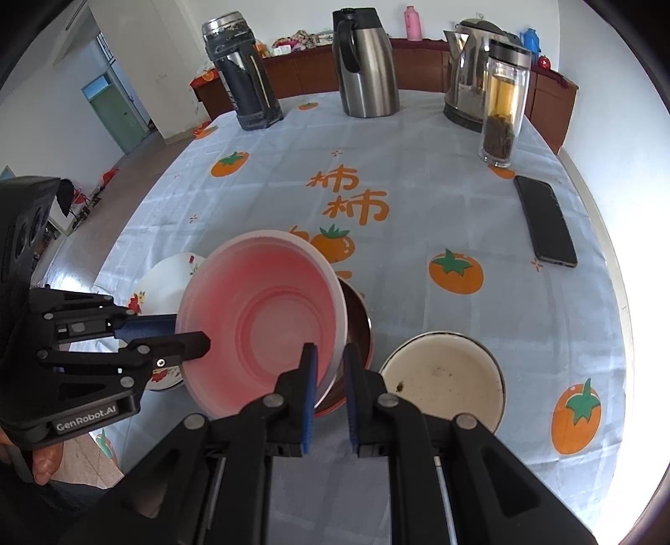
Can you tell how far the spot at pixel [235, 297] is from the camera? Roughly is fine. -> Close to 18 centimeters.
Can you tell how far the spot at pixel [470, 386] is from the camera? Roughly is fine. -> Close to 19 centimeters.
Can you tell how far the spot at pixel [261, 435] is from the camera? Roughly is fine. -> Close to 6 centimeters.
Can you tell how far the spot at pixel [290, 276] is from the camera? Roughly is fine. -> Close to 17 centimeters.
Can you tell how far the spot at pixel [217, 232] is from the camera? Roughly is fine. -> Close to 37 centimeters.
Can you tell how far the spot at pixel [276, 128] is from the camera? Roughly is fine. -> Close to 51 centimeters.
